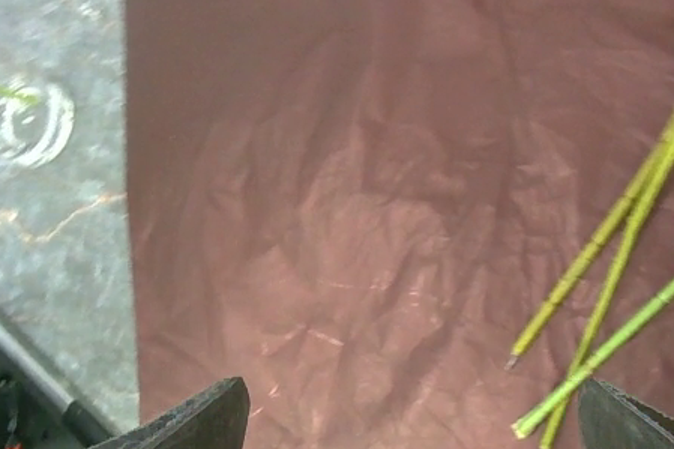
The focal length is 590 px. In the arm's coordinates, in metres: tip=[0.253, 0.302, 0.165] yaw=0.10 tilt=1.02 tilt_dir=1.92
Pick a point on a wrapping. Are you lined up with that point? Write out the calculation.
Wrapping: pixel (383, 140)
Where the gripper would land if it went straight down: (529, 381)
Offset right in the image ≈ -0.077 m
Offset up in the image ≈ 0.133 m
Image right, in the arm's axes = (cos(yaw), sin(yaw)) = (cos(0.10), sin(0.10)) = (0.995, 0.100)
Image up, in the arm's axes = (-sin(yaw), cos(yaw)) = (-0.100, 0.995)
Move = offset right × image right + offset up × image up = -0.077 × (0.995, 0.100) + 0.133 × (-0.100, 0.995) = (-0.090, 0.125) m
Goal = tip + move = (0.253, 0.302) + (-0.090, 0.125) = (0.163, 0.427) m
Length of the move = √((-0.090)² + 0.125²) = 0.154 m
Lined up (within 0.02 m)? 0.154 ≥ 0.02, so no
